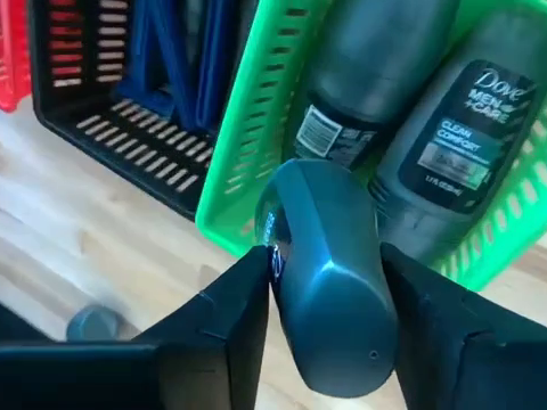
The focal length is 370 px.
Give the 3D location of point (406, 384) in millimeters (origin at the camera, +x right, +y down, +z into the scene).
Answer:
(30, 41, 82)

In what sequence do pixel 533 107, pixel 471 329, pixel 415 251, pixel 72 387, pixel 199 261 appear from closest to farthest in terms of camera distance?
1. pixel 72 387
2. pixel 471 329
3. pixel 533 107
4. pixel 415 251
5. pixel 199 261

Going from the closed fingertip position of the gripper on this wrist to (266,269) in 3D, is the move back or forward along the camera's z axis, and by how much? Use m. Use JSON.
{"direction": "back", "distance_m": 0.018}

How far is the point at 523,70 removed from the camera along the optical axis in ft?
0.393

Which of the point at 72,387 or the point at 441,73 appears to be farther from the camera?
the point at 441,73

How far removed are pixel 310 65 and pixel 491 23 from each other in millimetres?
65

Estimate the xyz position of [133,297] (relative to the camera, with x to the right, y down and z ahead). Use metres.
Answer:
(-0.129, 0.086, 0.350)

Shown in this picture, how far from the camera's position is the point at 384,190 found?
144mm

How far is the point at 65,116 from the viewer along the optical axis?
0.678 ft

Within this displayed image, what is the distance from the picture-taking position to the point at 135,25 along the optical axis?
20.6 cm

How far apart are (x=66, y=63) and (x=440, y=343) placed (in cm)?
21.3

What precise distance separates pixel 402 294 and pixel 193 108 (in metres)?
0.164

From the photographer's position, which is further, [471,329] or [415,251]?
[415,251]

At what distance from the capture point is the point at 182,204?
7.30 inches

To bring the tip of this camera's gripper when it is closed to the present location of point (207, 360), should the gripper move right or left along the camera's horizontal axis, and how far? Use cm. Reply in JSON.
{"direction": "left", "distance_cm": 2.5}

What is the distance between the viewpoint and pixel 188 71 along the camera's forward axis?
0.649 ft

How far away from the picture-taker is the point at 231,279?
0.269ft

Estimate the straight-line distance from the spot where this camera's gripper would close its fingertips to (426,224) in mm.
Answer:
55

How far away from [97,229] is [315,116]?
9.90 inches

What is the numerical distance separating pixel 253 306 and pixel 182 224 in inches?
8.16

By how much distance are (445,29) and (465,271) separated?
0.086 m

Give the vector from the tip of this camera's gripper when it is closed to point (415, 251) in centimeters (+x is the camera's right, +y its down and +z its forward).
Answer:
(4.2, 0.1, 4.1)

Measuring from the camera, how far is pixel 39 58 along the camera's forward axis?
185 millimetres

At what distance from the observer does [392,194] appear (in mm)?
142

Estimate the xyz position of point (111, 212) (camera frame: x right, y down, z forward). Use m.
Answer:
(-0.131, 0.006, 0.307)

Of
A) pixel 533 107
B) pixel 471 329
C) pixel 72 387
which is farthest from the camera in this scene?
pixel 533 107

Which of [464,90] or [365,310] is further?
[464,90]
